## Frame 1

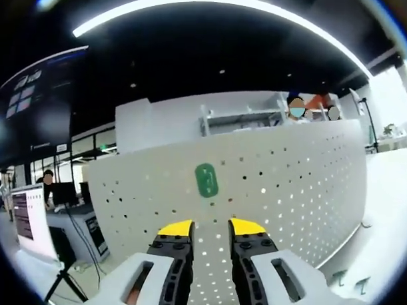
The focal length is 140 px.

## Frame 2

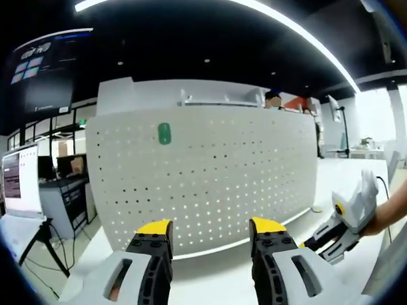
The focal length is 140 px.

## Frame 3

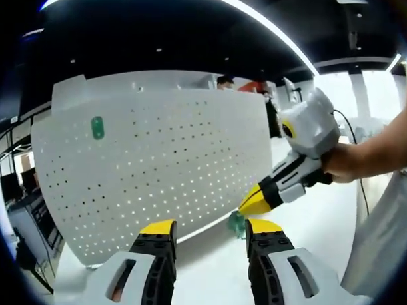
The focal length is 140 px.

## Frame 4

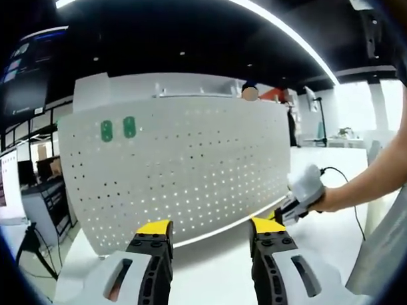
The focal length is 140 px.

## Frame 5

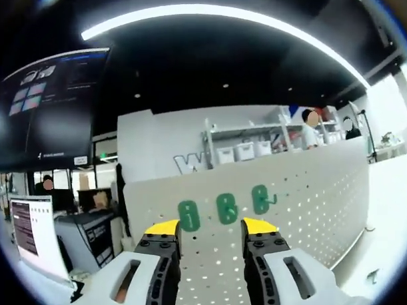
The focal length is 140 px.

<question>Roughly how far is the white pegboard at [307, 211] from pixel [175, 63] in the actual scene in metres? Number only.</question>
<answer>2.25</answer>
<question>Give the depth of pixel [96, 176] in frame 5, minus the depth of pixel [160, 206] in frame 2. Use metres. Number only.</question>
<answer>2.58</answer>
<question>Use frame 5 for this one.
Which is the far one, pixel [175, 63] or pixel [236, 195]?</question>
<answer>pixel [175, 63]</answer>
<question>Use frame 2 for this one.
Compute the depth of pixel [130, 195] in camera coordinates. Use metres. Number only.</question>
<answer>0.27</answer>
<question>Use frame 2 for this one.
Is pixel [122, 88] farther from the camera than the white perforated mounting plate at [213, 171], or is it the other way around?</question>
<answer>pixel [122, 88]</answer>
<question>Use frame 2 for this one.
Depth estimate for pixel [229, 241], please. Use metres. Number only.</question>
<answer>0.33</answer>
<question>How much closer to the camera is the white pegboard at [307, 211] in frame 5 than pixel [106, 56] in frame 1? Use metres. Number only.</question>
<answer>1.12</answer>
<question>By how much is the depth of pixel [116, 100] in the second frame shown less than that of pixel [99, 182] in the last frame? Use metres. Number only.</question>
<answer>0.53</answer>
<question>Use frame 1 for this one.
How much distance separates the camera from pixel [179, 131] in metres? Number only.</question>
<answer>2.73</answer>
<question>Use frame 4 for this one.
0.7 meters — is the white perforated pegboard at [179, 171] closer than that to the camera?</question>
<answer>Yes</answer>
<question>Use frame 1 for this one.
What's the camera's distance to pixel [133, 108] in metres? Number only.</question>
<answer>2.59</answer>
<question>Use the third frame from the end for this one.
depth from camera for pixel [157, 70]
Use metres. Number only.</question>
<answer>2.61</answer>
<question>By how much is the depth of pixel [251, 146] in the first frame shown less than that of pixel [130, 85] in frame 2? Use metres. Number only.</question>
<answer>2.21</answer>
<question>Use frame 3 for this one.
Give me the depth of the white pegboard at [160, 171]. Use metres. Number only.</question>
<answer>0.29</answer>
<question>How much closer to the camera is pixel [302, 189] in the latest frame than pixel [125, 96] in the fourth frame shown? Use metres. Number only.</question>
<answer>2.14</answer>
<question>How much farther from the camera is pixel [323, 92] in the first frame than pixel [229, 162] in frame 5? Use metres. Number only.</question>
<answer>0.90</answer>
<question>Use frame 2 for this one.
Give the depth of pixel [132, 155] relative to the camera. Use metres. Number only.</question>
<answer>0.27</answer>
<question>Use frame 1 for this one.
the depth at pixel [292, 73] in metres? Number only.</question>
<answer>2.32</answer>
